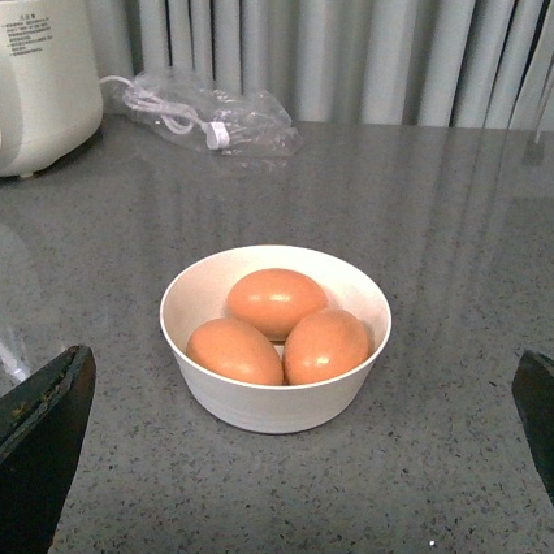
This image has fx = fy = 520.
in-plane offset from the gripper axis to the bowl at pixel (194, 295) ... left 4.2 cm / down 9.9 cm
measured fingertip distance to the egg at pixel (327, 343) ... 15.1 cm
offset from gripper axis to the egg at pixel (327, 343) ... right 2.6 cm / down 9.3 cm
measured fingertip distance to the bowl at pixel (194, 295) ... 19.6 cm
